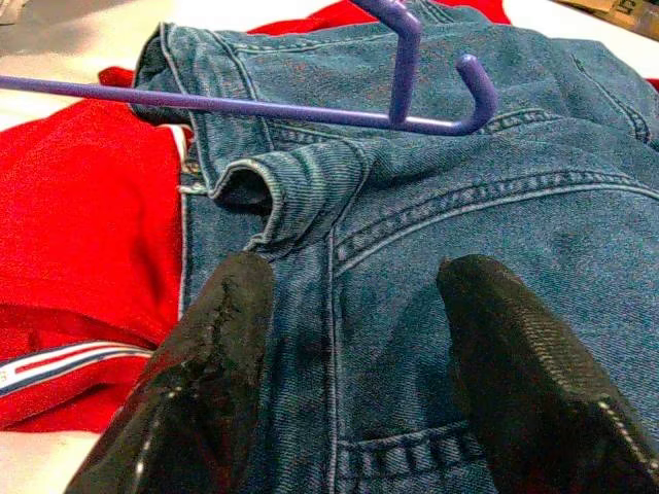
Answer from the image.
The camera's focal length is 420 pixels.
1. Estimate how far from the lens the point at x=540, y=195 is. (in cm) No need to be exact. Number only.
15
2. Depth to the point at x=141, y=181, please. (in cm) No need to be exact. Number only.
16
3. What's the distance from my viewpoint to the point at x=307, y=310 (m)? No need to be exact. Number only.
0.13
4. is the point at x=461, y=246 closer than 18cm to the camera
Yep
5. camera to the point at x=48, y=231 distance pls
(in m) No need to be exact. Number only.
0.13
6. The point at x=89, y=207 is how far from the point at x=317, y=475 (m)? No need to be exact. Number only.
0.11
